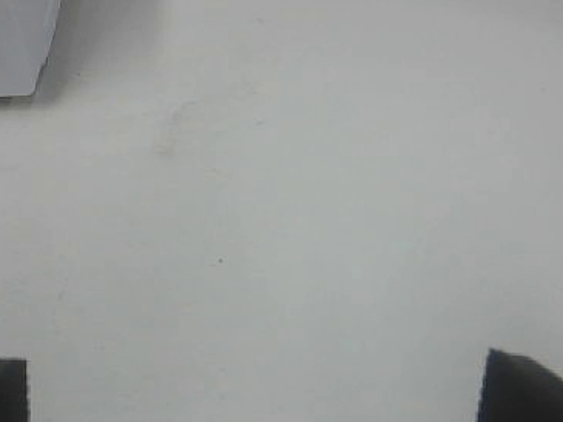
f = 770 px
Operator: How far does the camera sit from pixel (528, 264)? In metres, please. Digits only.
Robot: 0.445
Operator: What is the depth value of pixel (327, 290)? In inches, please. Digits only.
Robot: 16.9
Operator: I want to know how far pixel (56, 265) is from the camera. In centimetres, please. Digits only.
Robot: 43.8
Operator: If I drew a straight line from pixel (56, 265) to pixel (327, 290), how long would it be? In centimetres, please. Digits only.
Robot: 15.6
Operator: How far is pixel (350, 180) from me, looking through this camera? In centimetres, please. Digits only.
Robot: 48.7
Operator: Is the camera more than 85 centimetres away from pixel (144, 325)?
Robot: No
